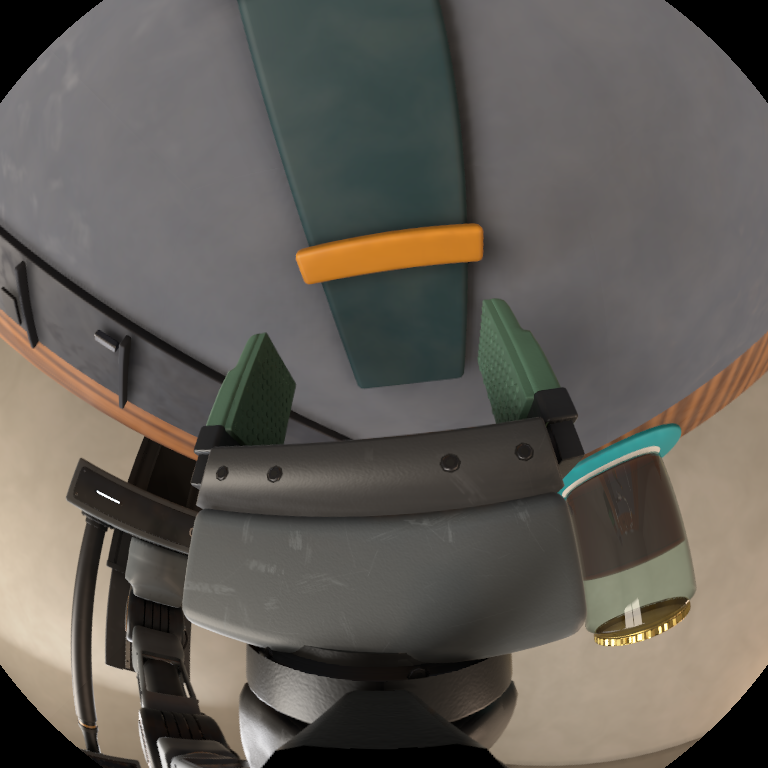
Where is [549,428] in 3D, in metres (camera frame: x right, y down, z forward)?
(0.046, 0.012, 0.070)

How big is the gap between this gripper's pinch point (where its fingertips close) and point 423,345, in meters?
0.046

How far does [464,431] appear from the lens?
6.6 centimetres

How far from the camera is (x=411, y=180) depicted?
96 millimetres

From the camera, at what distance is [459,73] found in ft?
0.206

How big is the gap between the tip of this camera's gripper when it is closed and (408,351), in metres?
0.045

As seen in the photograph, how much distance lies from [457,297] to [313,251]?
0.075 meters

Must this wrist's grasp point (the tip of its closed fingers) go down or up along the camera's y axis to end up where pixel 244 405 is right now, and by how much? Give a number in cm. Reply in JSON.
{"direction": "down", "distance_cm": 2.6}

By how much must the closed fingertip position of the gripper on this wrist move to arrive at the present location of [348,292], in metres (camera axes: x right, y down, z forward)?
(-0.015, -0.029, 0.009)

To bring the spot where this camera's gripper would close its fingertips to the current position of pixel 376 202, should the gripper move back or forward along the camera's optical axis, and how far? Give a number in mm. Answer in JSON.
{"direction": "back", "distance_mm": 27}

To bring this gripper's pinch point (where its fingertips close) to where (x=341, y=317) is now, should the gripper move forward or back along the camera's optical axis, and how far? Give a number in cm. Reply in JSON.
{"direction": "forward", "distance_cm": 2.1}

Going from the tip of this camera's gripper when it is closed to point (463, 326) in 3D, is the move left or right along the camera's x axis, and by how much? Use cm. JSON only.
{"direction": "right", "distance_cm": 4.8}

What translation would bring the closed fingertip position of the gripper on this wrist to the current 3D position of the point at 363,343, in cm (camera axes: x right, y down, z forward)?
(-0.9, -0.6, 3.5)

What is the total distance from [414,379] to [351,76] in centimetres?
17.3

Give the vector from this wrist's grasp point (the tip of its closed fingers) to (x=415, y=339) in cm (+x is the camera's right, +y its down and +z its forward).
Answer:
(2.1, -0.8, 3.3)

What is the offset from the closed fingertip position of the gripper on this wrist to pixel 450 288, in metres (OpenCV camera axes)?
(0.037, -0.031, 0.007)

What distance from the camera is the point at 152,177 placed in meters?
0.084

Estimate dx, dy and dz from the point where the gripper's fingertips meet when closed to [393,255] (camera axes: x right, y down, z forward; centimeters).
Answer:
(0.7, -3.8, -1.4)

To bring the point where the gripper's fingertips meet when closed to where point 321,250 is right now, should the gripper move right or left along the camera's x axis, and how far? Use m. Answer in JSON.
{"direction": "left", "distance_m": 0.024}

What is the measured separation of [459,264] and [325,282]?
0.217ft
